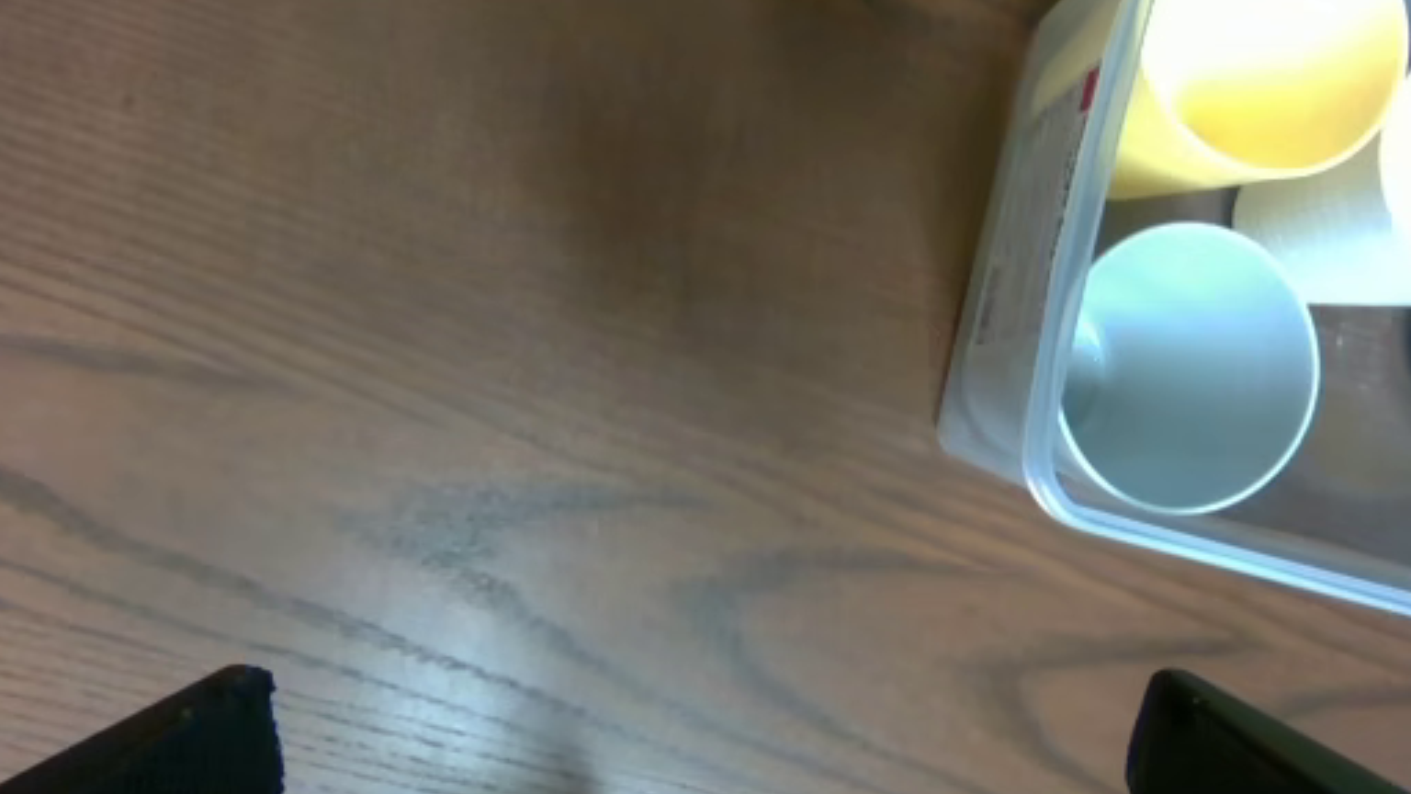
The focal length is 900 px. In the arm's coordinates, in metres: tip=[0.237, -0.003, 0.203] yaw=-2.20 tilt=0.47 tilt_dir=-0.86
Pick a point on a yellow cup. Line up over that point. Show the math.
Yellow cup: pixel (1277, 31)
Going straight down, the gripper lands at: (617, 497)
Offset right in the image ≈ 0.184 m
Offset up in the image ≈ 0.141 m
Image right, in the arm's axes = (cos(yaw), sin(yaw)) = (cos(-2.20), sin(-2.20)) = (-0.589, -0.808)
Image up, in the arm's axes = (-sin(yaw), cos(yaw)) = (0.808, -0.589)
Move = offset right · image right + offset up · image up = 0.184 · (-0.589, -0.808) + 0.141 · (0.808, -0.589) = (0.006, -0.232) m
New position = tip + move = (0.237, -0.003) + (0.006, -0.232) = (0.243, -0.235) m
Distance to move = √(0.006² + (-0.232)²) = 0.232 m
Lined up before the move (within 0.02 m)? 0.232 ≥ 0.02, so no
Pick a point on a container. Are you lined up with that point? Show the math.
Container: pixel (1393, 525)
Going straight down, the gripper lands at: (617, 497)
Offset right in the image ≈ 0.291 m
Offset up in the image ≈ -0.011 m
Image right, in the arm's axes = (cos(yaw), sin(yaw)) = (cos(-2.20), sin(-2.20)) = (-0.589, -0.808)
Image up, in the arm's axes = (-sin(yaw), cos(yaw)) = (0.808, -0.589)
Move = offset right · image right + offset up · image up = 0.291 · (-0.589, -0.808) + (-0.011) · (0.808, -0.589) = (-0.180, -0.229) m
New position = tip + move = (0.237, -0.003) + (-0.180, -0.229) = (0.057, -0.232) m
Distance to move = √((-0.180)² + (-0.229)²) = 0.291 m
Lined up (within 0.02 m)? 0.291 ≥ 0.02, so no
